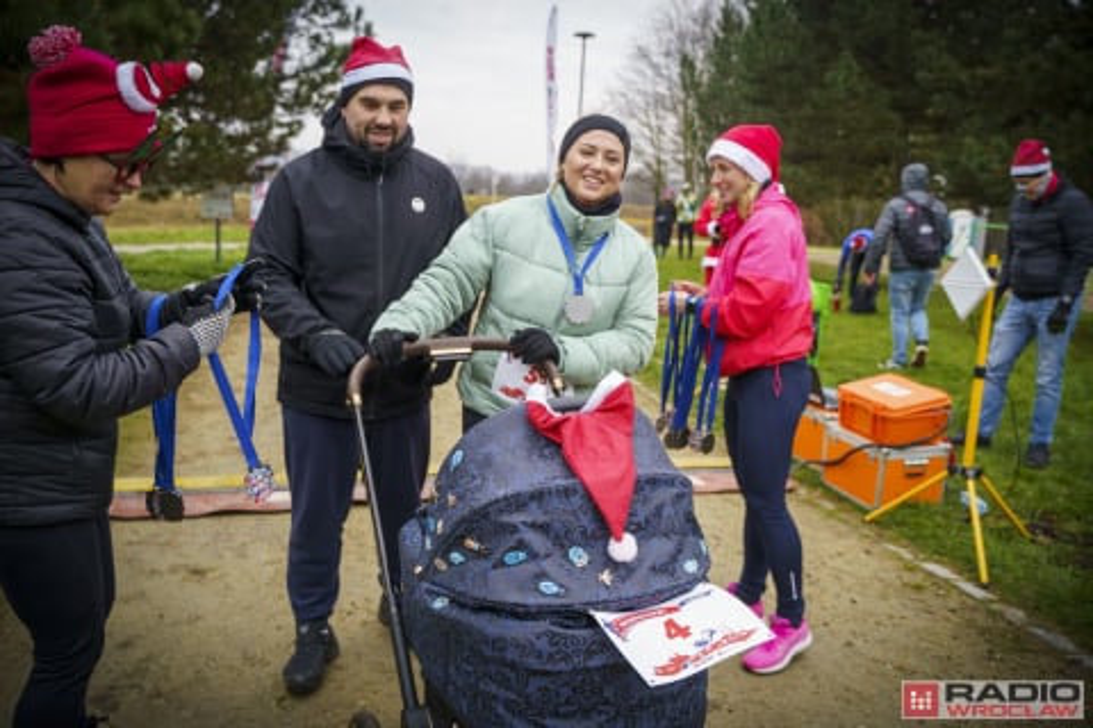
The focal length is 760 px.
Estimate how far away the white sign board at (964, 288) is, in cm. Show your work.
Edges: (971, 246), (961, 320)
Actual size ≈ 38.5 cm
Size in the image = √((971 − 961)² + (320 − 246)²) = 75 px
Distance from the camera = focal length × actual size ÷ size in the image = 760 × 38.5 ÷ 75 = 390.1 cm
